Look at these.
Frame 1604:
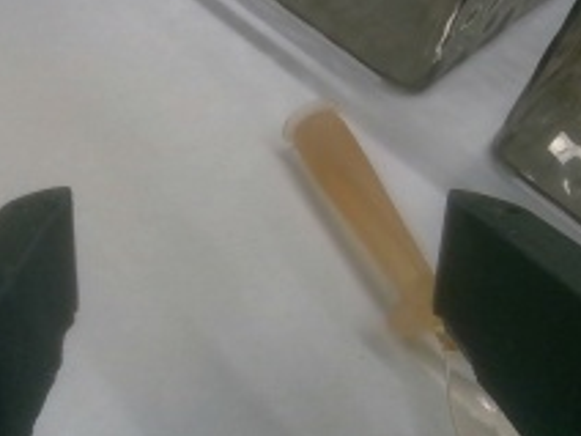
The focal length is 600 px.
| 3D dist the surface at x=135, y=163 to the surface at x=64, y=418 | 8.5 centimetres. |
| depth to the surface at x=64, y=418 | 14.9 centimetres. |
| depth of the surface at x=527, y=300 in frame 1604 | 8.4 centimetres. |
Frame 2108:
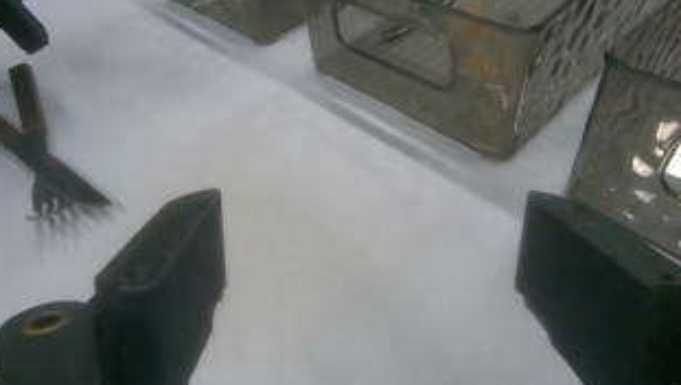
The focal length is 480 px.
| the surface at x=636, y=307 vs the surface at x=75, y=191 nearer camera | The surface at x=636, y=307. |
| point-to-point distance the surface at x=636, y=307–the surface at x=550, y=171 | 18.6 centimetres. |
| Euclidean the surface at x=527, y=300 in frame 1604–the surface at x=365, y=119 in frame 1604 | 14.4 centimetres. |
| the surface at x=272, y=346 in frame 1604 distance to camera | 16.9 centimetres. |
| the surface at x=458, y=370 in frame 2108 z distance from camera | 18.1 centimetres. |
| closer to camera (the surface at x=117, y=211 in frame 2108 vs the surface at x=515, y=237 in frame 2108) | The surface at x=515, y=237 in frame 2108. |
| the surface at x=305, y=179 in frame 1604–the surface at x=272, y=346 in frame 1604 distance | 6.0 centimetres. |
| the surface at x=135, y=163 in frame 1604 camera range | 19.6 centimetres. |
